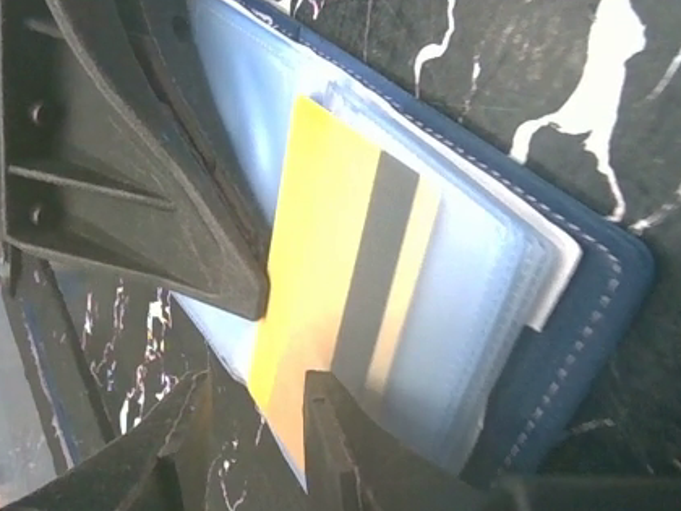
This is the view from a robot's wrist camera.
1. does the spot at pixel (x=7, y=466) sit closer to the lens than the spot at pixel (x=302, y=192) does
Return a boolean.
false
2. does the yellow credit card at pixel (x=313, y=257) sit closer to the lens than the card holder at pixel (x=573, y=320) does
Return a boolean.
false
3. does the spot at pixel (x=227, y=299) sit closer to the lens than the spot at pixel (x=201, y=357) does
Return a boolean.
true
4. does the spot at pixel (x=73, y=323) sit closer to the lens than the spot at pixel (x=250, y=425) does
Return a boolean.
false
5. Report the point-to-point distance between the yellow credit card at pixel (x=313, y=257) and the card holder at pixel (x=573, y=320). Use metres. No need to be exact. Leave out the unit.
0.06
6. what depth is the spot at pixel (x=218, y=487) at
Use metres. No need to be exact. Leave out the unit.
0.25
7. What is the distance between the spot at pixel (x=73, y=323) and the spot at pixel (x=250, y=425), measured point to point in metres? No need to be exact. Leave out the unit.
0.22
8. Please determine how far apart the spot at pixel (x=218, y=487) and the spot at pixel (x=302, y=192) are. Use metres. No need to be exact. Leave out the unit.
0.14
